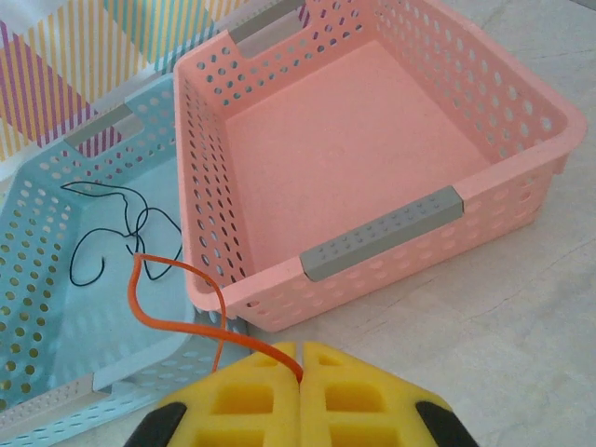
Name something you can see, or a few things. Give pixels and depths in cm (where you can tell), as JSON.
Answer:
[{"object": "pink basket", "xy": [382, 233], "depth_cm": 16.9}, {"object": "loose black strand", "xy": [132, 235]}]

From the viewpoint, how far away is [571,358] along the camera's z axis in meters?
0.184

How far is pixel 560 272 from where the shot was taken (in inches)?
8.12

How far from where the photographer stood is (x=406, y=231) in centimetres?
17.0

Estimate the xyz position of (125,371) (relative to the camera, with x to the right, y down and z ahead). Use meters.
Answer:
(-0.087, 0.076, 0.188)

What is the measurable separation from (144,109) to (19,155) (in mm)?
198

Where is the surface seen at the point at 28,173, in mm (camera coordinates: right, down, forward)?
(-289, -56, 394)

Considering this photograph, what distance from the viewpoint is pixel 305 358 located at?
0.080 meters

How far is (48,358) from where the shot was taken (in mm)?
322

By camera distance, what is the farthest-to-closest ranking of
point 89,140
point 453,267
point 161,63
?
point 161,63 → point 89,140 → point 453,267

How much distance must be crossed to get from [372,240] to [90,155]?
36.0 centimetres

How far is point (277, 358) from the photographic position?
3.01 inches

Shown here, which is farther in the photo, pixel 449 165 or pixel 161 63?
pixel 161 63

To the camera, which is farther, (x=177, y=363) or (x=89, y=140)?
(x=89, y=140)

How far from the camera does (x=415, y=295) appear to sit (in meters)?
0.232

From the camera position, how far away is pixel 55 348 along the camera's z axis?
333 mm

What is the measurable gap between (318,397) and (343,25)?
390mm

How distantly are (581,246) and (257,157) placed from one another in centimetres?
26.6
